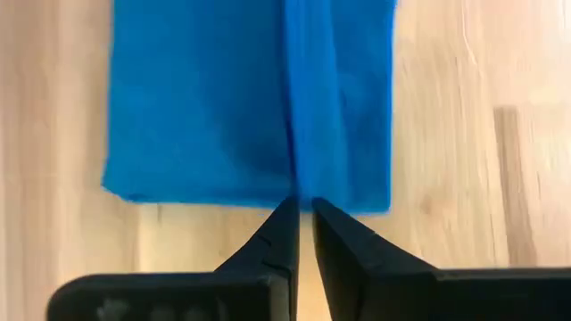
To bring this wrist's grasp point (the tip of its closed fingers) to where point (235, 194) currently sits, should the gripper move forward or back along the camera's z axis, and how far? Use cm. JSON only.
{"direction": "forward", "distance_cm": 2.7}

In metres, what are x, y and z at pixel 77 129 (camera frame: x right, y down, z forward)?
(-0.109, -0.016, 0.152)

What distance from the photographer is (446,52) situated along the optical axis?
0.142 meters

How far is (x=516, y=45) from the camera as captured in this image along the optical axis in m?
0.140

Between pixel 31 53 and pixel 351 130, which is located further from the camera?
pixel 31 53

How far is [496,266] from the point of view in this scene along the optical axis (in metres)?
0.133

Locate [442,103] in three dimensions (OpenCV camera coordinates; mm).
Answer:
(77, -27, 141)

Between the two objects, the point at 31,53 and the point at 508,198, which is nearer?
the point at 508,198

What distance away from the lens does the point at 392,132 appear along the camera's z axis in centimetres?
14.1

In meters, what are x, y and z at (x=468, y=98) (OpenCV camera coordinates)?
(0.090, -0.030, 0.140)

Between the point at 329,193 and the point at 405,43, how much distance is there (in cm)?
8.5

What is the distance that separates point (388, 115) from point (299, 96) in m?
0.043

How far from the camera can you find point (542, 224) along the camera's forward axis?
0.133 meters

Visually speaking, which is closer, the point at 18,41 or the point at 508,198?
the point at 508,198

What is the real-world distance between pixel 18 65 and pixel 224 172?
0.431ft

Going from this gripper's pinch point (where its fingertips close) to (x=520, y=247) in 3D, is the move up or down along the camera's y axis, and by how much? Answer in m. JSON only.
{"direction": "down", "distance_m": 0.022}

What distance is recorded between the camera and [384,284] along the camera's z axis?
0.053 m

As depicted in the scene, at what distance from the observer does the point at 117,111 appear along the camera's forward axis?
0.458ft

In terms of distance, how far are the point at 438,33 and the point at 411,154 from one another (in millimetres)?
62

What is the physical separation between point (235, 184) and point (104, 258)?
7.9 cm

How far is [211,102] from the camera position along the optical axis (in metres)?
0.139

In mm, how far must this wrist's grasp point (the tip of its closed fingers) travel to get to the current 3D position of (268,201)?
31

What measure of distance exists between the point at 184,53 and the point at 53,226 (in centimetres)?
11.2

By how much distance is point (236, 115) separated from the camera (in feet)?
0.451

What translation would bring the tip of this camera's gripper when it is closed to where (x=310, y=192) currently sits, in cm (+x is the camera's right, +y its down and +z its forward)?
(0.1, -0.4, 2.3)
